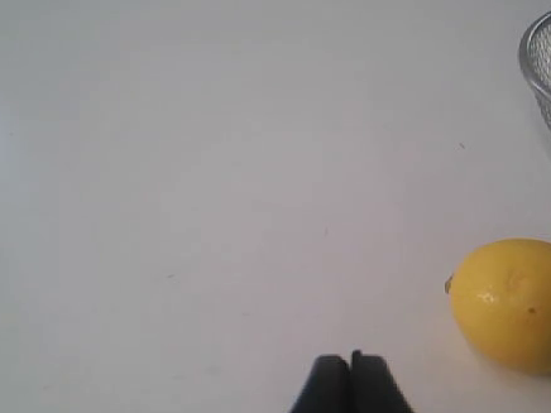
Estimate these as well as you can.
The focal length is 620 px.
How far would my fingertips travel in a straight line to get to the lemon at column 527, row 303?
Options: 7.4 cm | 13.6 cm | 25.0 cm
13.6 cm
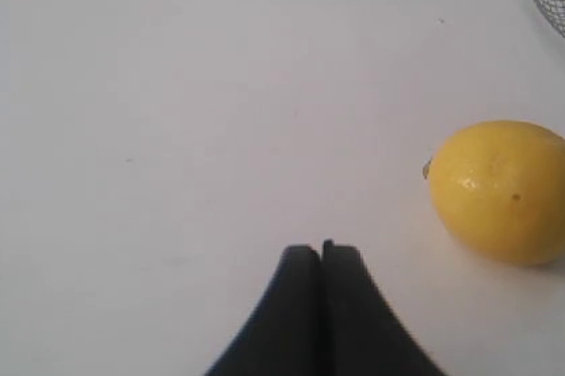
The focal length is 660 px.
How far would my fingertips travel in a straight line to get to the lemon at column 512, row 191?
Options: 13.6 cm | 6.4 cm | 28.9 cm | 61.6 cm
13.6 cm
